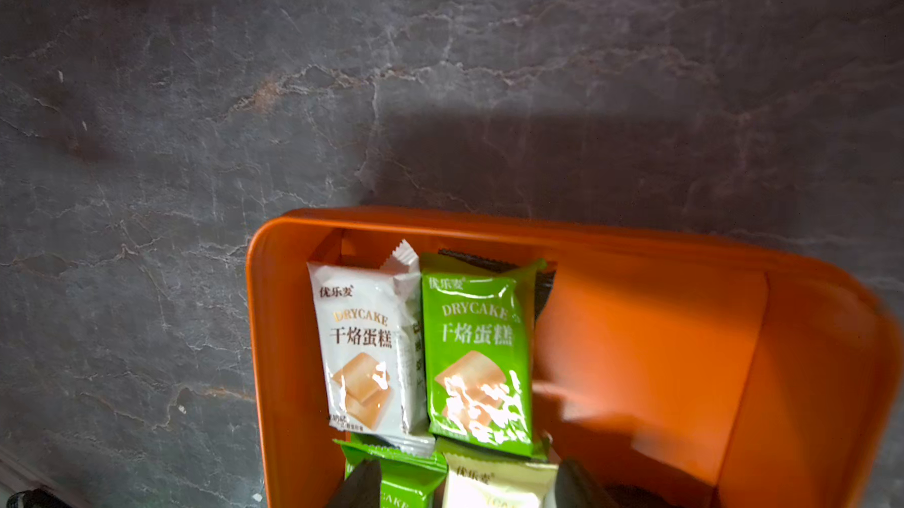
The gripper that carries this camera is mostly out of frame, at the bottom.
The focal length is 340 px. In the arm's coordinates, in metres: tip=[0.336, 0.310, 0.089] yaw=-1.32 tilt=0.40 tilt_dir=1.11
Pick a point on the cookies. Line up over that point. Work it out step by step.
Cookies: pixel (478, 353)
Spot straight below the gripper: (500, 399)
Error right in the image ≈ -0.009 m
Error up in the image ≈ 0.017 m
Image right, in the arm's axes = (cos(yaw), sin(yaw)) = (cos(-1.32), sin(-1.32)) = (0.248, -0.969)
Image up, in the arm's axes = (-sin(yaw), cos(yaw)) = (0.969, 0.248)
Move = error right · image right + error up · image up = -0.009 · (0.248, -0.969) + 0.017 · (0.969, 0.248) = (0.014, 0.013) m
New position = tip + move = (0.336, 0.310) + (0.014, 0.013) = (0.350, 0.323) m
Distance to move = √(0.014² + 0.013²) = 0.019 m
Lined up before the move (within 0.02 m)? 0.019 < 0.02, so yes
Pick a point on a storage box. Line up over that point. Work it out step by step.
Storage box: pixel (803, 411)
Spot straight below the gripper: (500, 399)
Error right in the image ≈ 0.093 m
Error up in the image ≈ 0.015 m, after correcting for the viewing angle (in raw pixels, the point is below the landing spot)
Image right, in the arm's axes = (cos(yaw), sin(yaw)) = (cos(-1.32), sin(-1.32)) = (0.248, -0.969)
Image up, in the arm's axes = (-sin(yaw), cos(yaw)) = (0.969, 0.248)
Move = error right · image right + error up · image up = 0.093 · (0.248, -0.969) + 0.015 · (0.969, 0.248) = (0.038, -0.086) m
New position = tip + move = (0.336, 0.310) + (0.038, -0.086) = (0.374, 0.224) m
Distance to move = √(0.038² + (-0.086)²) = 0.094 m
Lined up before the move (within 0.02 m)? 0.094 ≥ 0.02, so no
